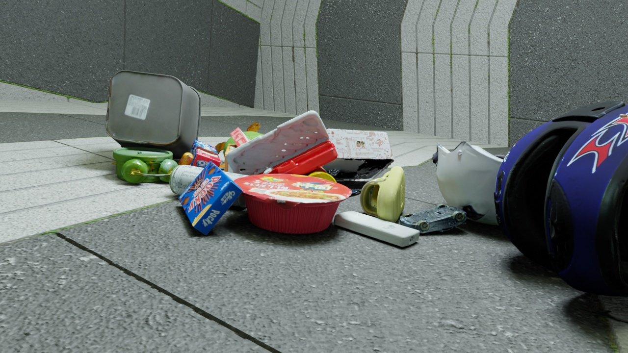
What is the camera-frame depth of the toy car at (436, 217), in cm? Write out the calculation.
Opposite edges: (404, 225), (461, 209)
True span parallel to the image plane: about 10.3 cm
Span in pixels = sqrt((461 - 404)^2 + (225 - 209)^2) = 59 px
Focal length: about 450 px
Distance from the camera = focal length * true span / span in pixels = 450 * 10.3 / 59 = 78.6 cm
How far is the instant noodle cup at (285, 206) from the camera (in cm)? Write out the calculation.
Opposite edges: (242, 192), (351, 192)
True span parallel to the image plane: about 17.8 cm
Span in pixels = 351 - 242 = 109 px
Distance from the camera = focal length * true span / span in pixels = 450 * 17.8 / 109 = 73.5 cm
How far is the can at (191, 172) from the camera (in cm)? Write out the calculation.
Opposite edges: (169, 183), (244, 198)
True span parallel to the image plane: about 13.8 cm
Span in pixels = sqrt((244 - 169)^2 + (198 - 183)^2) = 76 px
Distance from the camera = focal length * true span / span in pixels = 450 * 13.8 / 76 = 81.7 cm
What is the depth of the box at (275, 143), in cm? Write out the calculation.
Opposite edges: (230, 170), (324, 125)
True span parallel to the image plane: about 19.9 cm
Span in pixels = sqrt((324 - 230)^2 + (170 - 125)^2) = 104 px
Distance from the camera = focal length * true span / span in pixels = 450 * 19.9 / 104 = 86.1 cm
